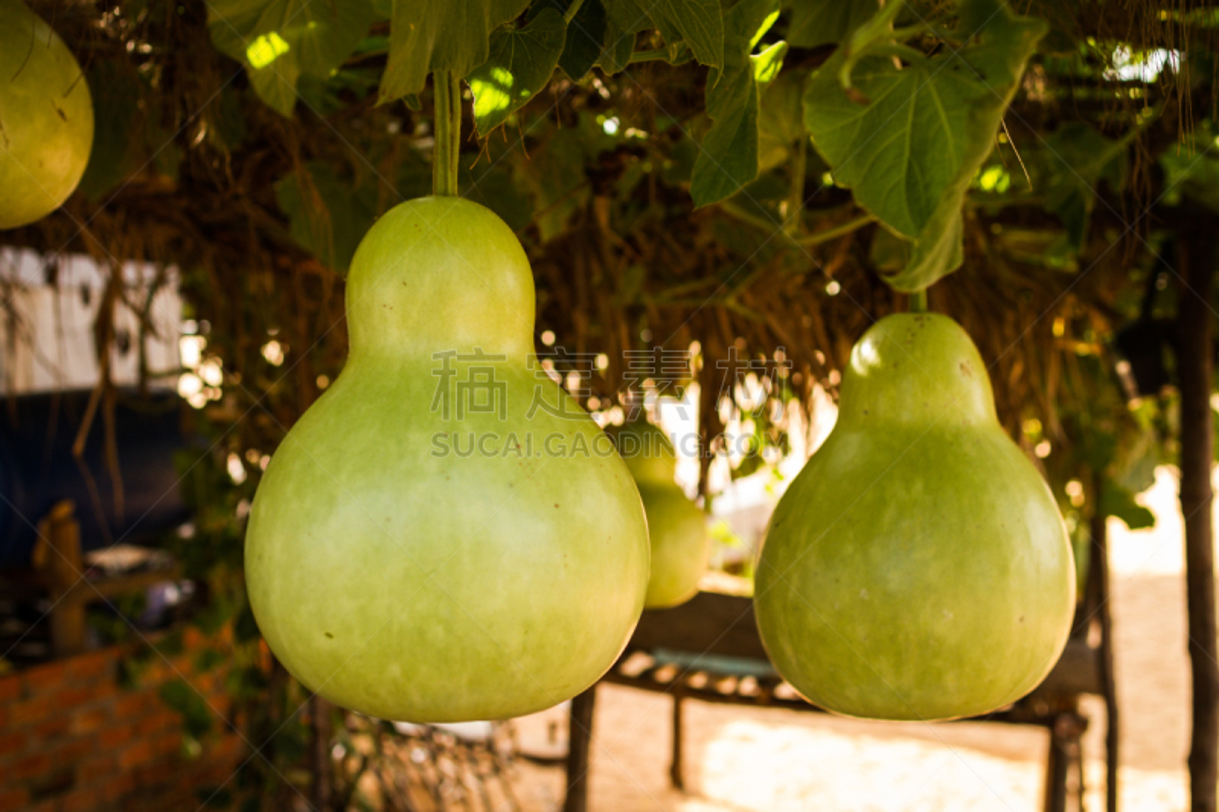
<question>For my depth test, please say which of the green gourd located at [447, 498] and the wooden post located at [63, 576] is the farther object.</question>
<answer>the wooden post</answer>
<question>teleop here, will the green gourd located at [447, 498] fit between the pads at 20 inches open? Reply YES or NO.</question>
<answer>YES</answer>
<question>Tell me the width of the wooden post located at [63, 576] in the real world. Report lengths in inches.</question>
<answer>3.2 inches</answer>
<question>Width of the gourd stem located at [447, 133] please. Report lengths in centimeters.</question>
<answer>1.3 centimeters</answer>
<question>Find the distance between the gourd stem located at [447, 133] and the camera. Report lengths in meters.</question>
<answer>0.614 meters</answer>
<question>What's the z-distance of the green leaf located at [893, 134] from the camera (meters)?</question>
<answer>0.590 meters</answer>
